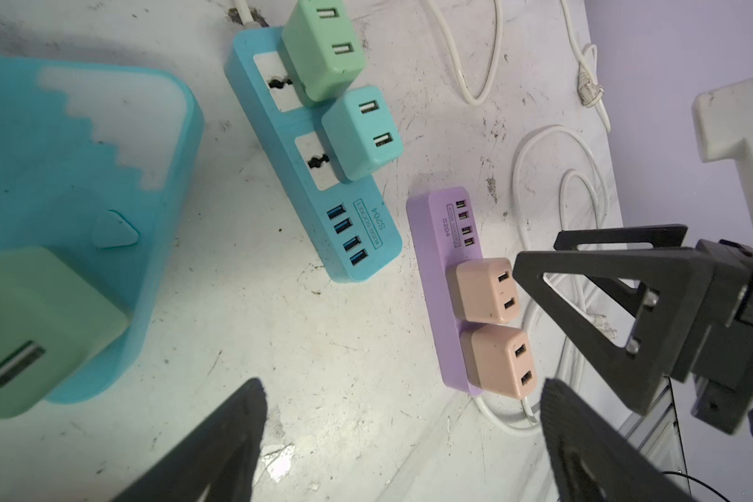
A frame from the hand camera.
What is the forward (approach-axis) distance from the jaw tips to the green plug located at <44, 321>?

Roughly 0.8 cm.

What is the forward (approach-axis) distance from the jaw tips to the purple socket strip located at <438, 211>?

Roughly 17.0 cm.

What is the forward (approach-axis) distance from the jaw tips to the teal plug located at <358, 123>?

Roughly 11.0 cm.

Report the horizontal and vertical correction that brings the gripper in line with the green plug located at <44, 321>.

Left: 10.4 cm / up: 2.3 cm.

In this wrist-cam shot, is the purple socket strip located at <438, 211> right of the fingers?

Yep.

I'm aiming for the teal plug located at <358, 123>: left or right from here?

Left.

